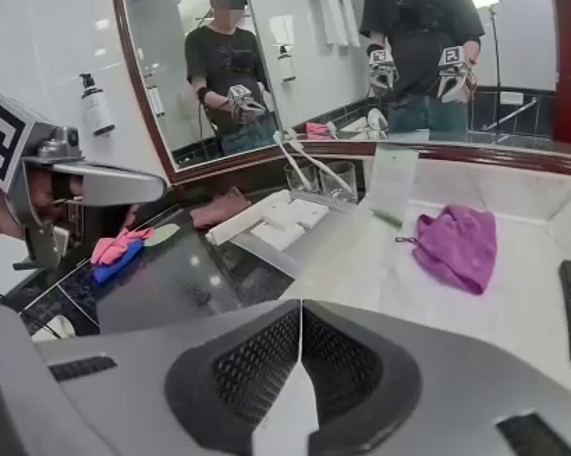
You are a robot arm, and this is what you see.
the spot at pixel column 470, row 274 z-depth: 0.225m
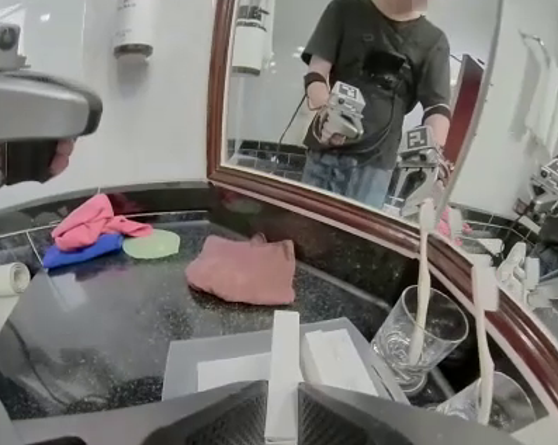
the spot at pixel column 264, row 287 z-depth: 0.280m
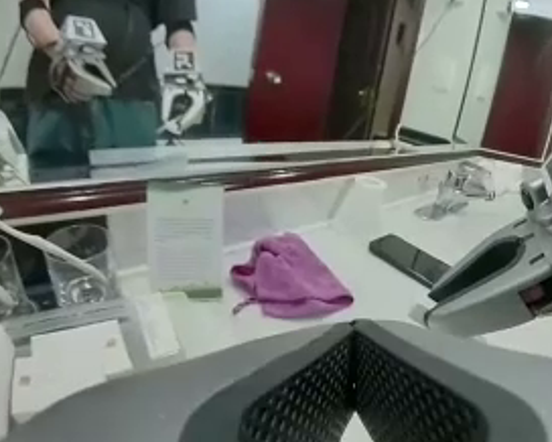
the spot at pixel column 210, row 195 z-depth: 0.386m
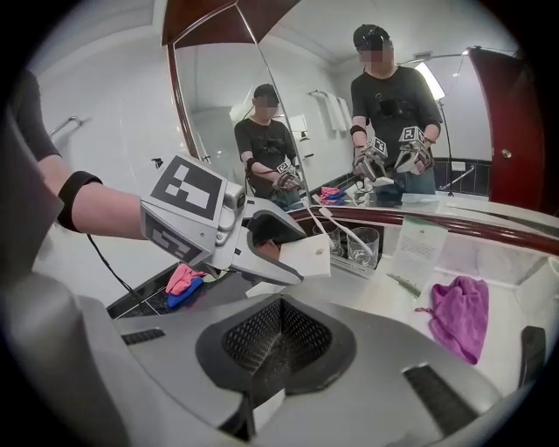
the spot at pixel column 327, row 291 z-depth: 0.231m
